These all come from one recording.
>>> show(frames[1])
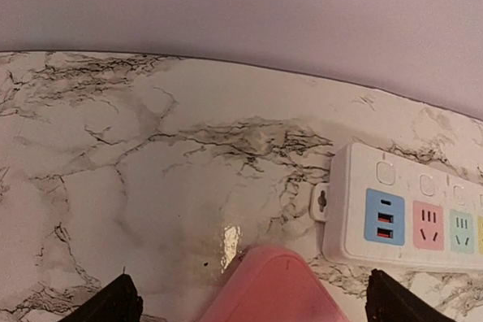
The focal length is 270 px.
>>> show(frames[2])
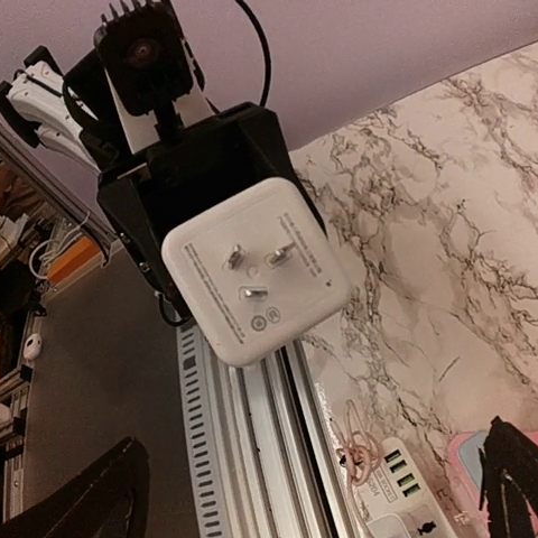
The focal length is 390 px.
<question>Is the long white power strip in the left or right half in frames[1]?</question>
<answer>right</answer>
